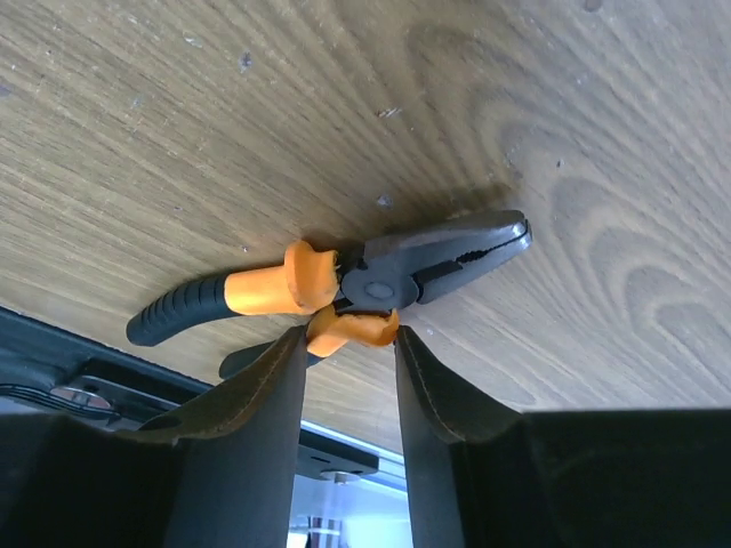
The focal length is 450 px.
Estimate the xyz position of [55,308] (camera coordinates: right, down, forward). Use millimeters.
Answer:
(-122, 13, 172)

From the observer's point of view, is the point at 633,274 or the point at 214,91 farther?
the point at 633,274

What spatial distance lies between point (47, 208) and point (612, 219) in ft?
0.49

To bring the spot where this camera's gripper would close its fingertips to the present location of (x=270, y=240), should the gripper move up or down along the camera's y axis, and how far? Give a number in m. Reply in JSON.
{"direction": "up", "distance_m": 0.030}

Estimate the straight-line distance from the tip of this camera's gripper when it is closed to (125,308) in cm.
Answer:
8.7

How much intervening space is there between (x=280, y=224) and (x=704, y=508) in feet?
0.34

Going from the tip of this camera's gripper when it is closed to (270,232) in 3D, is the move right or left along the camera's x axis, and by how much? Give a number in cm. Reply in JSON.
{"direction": "left", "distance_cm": 2.1}

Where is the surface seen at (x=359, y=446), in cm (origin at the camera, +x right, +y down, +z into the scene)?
(-0.6, 11.3, 29.6)

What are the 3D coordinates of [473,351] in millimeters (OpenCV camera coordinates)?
(39, 28, 169)

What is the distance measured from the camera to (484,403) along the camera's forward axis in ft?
0.27

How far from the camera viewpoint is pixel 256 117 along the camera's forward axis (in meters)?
0.09

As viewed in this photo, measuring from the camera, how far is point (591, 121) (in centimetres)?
8.6

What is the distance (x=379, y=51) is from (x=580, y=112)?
0.130ft

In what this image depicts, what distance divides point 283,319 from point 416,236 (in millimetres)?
73

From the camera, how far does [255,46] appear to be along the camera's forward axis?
80mm

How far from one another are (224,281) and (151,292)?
0.04 meters

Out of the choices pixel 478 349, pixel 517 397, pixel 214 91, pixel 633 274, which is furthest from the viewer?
pixel 517 397

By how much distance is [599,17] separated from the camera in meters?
0.07

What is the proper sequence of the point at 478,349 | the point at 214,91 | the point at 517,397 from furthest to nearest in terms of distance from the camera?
the point at 517,397, the point at 478,349, the point at 214,91

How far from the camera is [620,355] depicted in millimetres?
160

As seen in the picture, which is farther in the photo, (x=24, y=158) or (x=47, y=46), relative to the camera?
(x=24, y=158)

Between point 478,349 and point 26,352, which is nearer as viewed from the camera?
point 478,349

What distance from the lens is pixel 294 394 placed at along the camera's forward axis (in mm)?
119

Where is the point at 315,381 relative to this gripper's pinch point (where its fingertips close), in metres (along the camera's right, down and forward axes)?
(-0.019, 0.029, 0.060)

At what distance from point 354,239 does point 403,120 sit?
4.0 centimetres

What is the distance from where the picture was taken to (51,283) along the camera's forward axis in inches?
6.16

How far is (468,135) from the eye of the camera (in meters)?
0.09
